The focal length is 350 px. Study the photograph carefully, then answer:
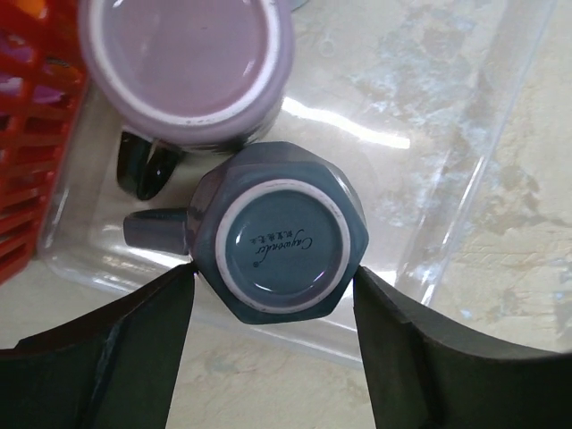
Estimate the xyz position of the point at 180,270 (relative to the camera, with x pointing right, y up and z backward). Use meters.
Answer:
(-0.043, -0.021, -0.135)

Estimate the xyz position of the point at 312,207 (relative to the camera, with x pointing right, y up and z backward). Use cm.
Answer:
(0.7, 0.3, -12.1)

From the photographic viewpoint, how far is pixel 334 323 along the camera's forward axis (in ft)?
0.809

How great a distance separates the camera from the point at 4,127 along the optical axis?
142 millimetres

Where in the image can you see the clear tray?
[465, 179]

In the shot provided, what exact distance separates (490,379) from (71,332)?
0.278 ft

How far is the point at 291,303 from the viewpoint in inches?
4.88

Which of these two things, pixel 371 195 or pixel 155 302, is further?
pixel 371 195

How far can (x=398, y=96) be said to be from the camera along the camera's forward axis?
230mm

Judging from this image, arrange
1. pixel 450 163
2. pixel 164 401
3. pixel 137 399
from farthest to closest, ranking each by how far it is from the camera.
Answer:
pixel 450 163 → pixel 164 401 → pixel 137 399

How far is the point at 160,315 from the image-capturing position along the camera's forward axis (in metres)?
0.108

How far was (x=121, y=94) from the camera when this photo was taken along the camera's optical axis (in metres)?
0.131

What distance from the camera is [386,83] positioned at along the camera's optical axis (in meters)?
0.228

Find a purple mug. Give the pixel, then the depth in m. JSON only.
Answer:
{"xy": [188, 63], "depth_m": 0.133}

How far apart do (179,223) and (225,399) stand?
144 millimetres

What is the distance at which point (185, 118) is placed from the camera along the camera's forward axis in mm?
135

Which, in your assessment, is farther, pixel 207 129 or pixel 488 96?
pixel 488 96

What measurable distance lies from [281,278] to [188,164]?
12.7cm

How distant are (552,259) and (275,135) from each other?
0.744 feet
